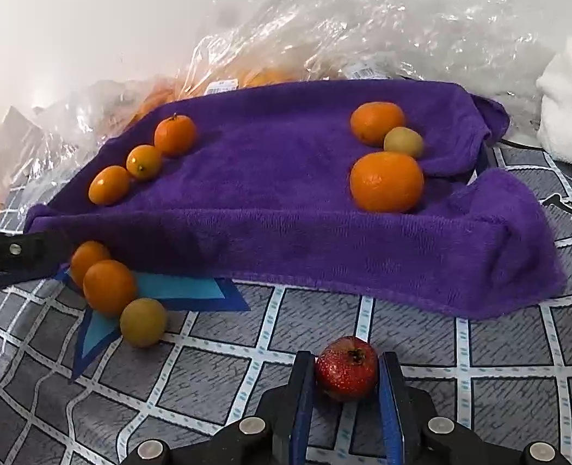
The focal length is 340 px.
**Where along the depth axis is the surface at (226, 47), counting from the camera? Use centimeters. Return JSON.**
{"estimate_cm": 39.5}

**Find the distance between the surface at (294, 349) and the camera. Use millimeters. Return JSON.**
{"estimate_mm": 136}

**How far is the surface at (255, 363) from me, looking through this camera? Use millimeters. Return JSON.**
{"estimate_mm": 134}

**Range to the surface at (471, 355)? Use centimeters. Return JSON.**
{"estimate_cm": 11.1}

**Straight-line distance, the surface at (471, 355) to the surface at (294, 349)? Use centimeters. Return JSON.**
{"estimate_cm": 7.4}

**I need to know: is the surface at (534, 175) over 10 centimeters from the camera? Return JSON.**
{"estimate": true}

